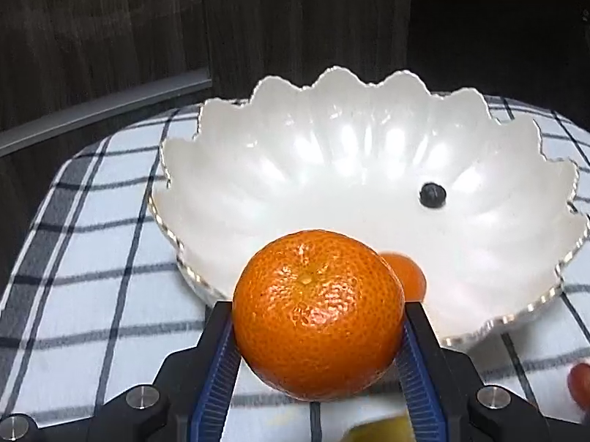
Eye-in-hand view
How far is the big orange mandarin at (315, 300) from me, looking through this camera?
about 0.099 m
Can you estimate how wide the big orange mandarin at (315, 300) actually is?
about 0.041 m
